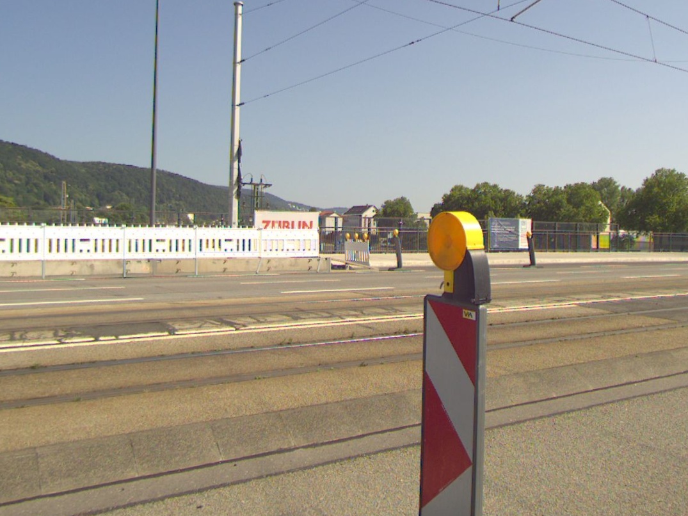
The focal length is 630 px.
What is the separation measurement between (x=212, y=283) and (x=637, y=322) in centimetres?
935

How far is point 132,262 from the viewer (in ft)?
60.7

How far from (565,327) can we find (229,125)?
1818cm

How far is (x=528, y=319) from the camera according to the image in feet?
27.6

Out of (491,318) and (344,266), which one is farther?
(344,266)

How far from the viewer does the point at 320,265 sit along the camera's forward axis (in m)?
21.7

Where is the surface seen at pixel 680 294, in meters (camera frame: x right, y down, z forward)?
(6.05, 0.63, 11.53)

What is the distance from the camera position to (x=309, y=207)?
30.6 m

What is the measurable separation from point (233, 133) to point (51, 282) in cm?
1071

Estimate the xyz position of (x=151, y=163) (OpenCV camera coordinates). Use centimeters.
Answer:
(-694, -325, 2232)

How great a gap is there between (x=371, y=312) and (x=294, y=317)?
1.21 meters

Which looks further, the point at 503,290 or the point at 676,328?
the point at 503,290

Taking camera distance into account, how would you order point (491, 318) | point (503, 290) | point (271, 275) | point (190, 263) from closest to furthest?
1. point (491, 318)
2. point (503, 290)
3. point (271, 275)
4. point (190, 263)

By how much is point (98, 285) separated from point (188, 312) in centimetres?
643

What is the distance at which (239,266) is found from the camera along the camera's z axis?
20171 mm

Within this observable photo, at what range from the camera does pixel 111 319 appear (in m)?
7.80

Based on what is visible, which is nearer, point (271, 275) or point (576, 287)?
point (576, 287)

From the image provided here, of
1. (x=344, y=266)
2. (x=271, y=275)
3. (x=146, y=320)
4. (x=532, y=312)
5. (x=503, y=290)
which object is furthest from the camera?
(x=344, y=266)

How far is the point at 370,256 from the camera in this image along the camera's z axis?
26.6m

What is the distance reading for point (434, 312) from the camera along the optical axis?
8591 millimetres

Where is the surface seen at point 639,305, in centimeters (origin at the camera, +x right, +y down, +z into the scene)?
(463, 70, 1005)

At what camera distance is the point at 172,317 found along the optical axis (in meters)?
7.81

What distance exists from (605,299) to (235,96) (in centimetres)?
1702
